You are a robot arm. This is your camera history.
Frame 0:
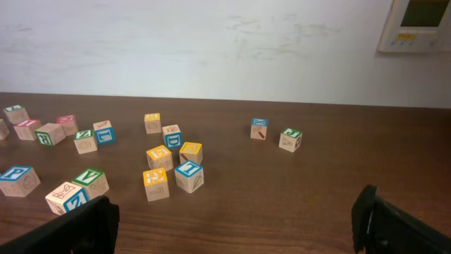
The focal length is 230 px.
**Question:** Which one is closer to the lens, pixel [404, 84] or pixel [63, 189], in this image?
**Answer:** Pixel [63, 189]

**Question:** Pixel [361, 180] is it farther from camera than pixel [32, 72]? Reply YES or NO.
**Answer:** NO

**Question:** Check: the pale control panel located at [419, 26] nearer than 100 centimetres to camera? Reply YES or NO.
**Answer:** YES

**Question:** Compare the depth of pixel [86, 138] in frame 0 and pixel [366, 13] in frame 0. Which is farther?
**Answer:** Pixel [366, 13] in frame 0

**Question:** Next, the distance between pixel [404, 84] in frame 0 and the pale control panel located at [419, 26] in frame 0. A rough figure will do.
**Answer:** 14 centimetres

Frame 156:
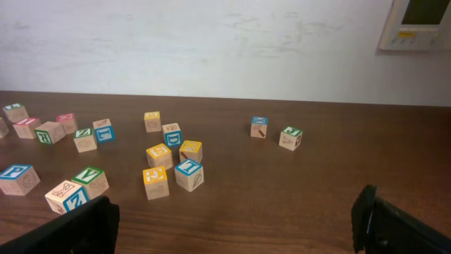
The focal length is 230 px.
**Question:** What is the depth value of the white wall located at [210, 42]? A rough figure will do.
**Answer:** 56 centimetres

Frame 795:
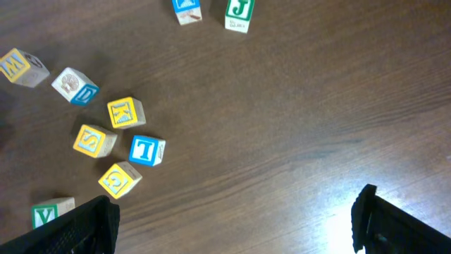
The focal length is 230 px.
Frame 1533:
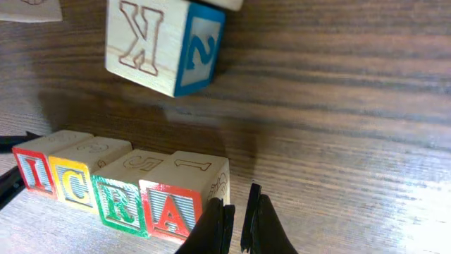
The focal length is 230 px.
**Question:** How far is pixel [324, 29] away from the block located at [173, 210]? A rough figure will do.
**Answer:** 9 centimetres

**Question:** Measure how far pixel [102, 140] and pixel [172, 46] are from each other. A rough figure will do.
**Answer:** 9 centimetres

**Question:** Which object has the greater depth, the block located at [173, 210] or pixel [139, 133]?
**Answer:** Pixel [139, 133]

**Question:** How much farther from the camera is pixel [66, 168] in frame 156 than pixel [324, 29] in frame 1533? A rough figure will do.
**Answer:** 29 centimetres

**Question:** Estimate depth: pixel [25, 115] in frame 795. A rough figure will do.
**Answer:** 30 centimetres

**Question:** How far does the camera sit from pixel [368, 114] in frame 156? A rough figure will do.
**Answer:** 56 centimetres

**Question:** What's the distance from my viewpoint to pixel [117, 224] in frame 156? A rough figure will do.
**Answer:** 10 centimetres

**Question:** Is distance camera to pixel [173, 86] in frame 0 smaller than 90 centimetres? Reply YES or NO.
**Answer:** YES

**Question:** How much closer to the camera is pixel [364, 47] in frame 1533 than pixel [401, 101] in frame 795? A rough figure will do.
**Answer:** 22 centimetres

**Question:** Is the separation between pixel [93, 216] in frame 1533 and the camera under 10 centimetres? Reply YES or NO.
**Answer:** NO

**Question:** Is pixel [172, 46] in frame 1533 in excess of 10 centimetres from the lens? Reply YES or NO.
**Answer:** NO

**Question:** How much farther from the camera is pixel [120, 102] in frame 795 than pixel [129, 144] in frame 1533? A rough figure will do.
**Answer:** 13 centimetres

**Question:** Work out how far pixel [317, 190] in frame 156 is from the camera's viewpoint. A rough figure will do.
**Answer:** 33 centimetres

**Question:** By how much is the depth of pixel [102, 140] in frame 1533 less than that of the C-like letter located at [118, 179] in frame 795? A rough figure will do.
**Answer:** 13 centimetres

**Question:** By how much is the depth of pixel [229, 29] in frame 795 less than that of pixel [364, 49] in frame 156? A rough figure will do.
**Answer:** 24 centimetres

